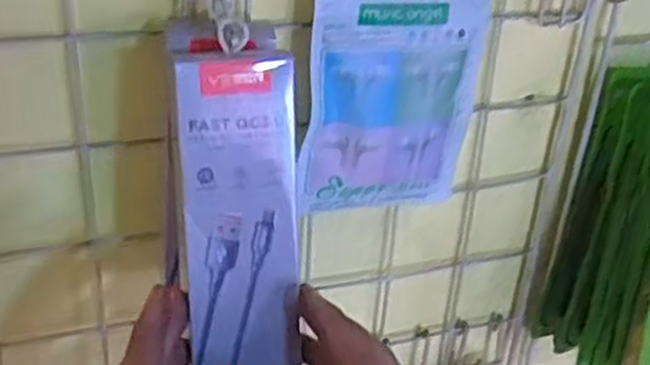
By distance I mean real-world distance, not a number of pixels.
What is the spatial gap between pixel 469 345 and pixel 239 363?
10.24 inches

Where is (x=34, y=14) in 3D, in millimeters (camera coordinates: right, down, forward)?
(-133, -77, 382)

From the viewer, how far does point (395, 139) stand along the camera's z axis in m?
0.45

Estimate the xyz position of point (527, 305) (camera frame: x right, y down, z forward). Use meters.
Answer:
(0.146, 0.088, 0.584)

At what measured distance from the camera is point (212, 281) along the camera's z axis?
36.2cm

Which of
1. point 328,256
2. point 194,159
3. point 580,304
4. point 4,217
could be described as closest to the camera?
point 194,159

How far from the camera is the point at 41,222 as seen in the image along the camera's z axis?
0.43 metres

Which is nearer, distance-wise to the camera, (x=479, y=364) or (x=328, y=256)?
(x=328, y=256)

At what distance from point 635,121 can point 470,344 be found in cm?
20.7

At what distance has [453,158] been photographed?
48.1 centimetres

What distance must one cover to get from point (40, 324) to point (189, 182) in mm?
168

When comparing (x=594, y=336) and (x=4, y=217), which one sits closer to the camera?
(x=4, y=217)

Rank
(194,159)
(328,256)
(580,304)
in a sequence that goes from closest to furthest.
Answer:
(194,159) < (328,256) < (580,304)

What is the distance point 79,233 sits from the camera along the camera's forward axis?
449 mm

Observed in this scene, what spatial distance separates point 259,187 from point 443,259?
0.22 m

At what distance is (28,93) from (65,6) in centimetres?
4.7

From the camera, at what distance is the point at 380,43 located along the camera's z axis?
16.65 inches

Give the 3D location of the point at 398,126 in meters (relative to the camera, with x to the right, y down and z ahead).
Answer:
(0.041, -0.031, 0.450)

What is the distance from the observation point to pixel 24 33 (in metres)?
0.38

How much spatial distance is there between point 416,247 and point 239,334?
19.1 centimetres

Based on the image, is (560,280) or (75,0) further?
(560,280)

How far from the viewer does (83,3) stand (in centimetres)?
37.9

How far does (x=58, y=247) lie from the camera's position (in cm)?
44.8
